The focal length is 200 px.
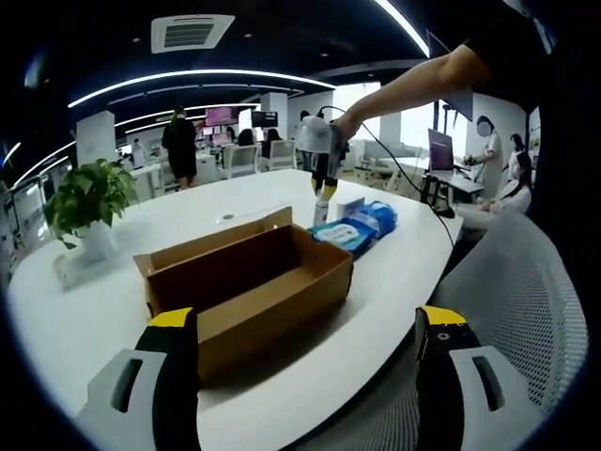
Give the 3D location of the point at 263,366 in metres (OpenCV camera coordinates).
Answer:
(-0.058, 0.188, 0.205)

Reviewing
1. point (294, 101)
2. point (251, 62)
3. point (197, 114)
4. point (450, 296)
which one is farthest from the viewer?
point (294, 101)

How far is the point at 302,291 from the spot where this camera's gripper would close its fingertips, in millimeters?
104

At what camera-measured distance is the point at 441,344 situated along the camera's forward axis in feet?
0.199

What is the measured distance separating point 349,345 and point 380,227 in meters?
0.344

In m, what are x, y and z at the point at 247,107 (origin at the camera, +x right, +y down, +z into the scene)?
(-2.214, -4.237, 6.148)

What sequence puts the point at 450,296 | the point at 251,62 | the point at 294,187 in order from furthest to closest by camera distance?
the point at 251,62 > the point at 294,187 > the point at 450,296

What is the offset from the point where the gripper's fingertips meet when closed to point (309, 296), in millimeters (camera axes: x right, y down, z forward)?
(5, 41, 112)

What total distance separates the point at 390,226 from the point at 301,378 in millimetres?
461

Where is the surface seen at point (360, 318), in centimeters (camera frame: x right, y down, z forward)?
(8.3, 15.2, 28.2)

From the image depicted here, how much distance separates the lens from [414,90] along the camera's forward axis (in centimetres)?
26.5

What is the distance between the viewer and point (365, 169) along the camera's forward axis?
4.587 metres

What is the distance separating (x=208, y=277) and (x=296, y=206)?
476 millimetres

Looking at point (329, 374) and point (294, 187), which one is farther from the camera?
point (294, 187)

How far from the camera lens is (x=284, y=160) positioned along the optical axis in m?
3.289

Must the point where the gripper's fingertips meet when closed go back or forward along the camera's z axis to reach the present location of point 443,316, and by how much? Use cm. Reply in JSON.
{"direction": "back", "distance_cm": 4.2}

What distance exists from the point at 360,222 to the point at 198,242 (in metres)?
0.410

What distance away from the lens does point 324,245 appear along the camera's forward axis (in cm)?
33.0

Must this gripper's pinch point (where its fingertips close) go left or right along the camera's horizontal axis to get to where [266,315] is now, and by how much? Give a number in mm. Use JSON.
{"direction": "left", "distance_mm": 42}

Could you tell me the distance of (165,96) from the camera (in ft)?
12.205

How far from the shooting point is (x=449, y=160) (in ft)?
3.049

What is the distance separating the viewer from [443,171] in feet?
2.972

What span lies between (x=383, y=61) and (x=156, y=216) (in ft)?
16.320

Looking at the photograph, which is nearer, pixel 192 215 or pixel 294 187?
pixel 192 215

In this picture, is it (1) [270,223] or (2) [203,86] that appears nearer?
(1) [270,223]

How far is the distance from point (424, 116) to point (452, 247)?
5005mm

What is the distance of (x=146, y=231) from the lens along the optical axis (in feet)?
1.720
